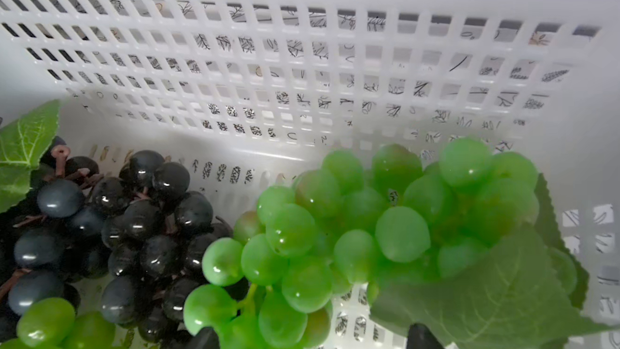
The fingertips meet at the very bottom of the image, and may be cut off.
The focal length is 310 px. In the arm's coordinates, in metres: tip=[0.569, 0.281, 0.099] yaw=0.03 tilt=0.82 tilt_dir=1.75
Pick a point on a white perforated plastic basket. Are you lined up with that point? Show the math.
White perforated plastic basket: at (237, 53)
Spot straight below the gripper: (321, 330)
Error right in the image ~ -0.034 m
Error up in the image ~ 0.104 m
Image right, in the arm's axes = (cos(yaw), sin(yaw)) = (cos(0.03), sin(0.03)) = (1.000, 0.030)
Image up, in the arm's axes = (-sin(yaw), cos(yaw)) = (-0.030, 1.000)
Move = error right * image right + error up * image up = -0.034 * (1.000, 0.030) + 0.104 * (-0.030, 1.000) = (-0.037, 0.103) m
New position = tip + move = (0.569, 0.281) + (-0.037, 0.103) = (0.532, 0.384) m
Length of the move = sqrt((-0.037)**2 + 0.103**2) = 0.109 m
Lined up (within 0.02 m)? 0.109 >= 0.02, so no
